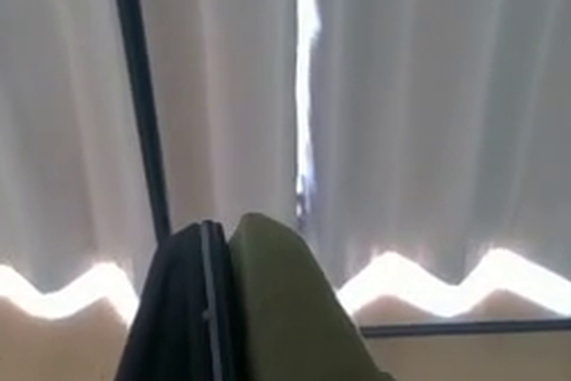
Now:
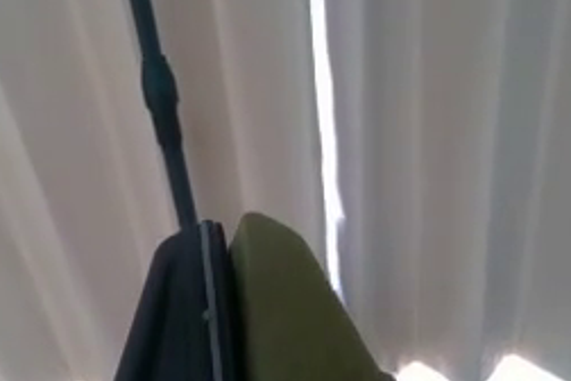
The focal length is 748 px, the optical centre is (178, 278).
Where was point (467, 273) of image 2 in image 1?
[459, 123]
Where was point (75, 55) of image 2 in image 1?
out of view
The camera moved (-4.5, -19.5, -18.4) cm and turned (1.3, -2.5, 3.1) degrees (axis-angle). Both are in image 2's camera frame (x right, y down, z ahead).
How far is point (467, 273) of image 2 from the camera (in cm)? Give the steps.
In image 1: (459, 123)
Lens distortion: small
Corrected for the turn = (459, 123) rotated by (-1.3, 2.5, -3.1) degrees = (487, 122)
Disparity in y = 122 - 273 = -151 px
Pixels from centre = 122 - 278 = -156 px
Depth = (focal length × move down - pixels from centre × move ahead) / disparity = (748 × (-19.5) - (-156) × (-18.4)) / (-151) = (-14586 - 2870.4) / (-151) = -17456.4 / (-151) = 115.6 cm
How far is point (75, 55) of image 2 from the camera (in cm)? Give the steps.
In image 1: out of view, so can't triangulate
Depth ≈ 92.6 cm
